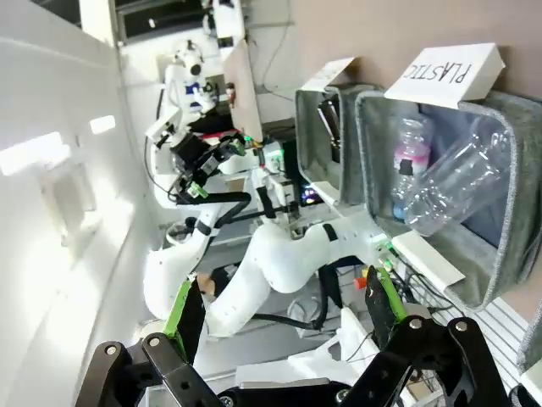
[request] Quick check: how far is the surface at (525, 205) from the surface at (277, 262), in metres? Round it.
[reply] Looks like 0.59 metres.
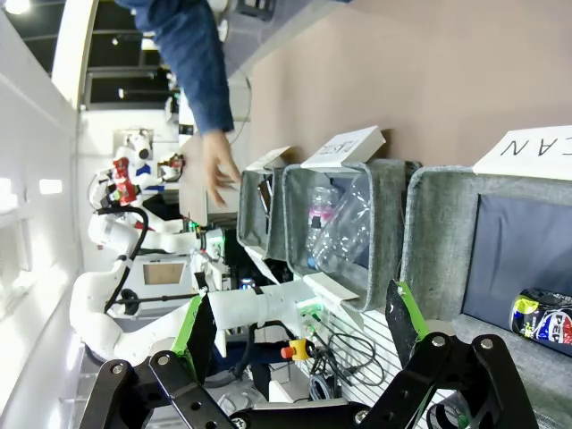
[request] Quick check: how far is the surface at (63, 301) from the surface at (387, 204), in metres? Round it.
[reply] Looks like 4.39 metres.
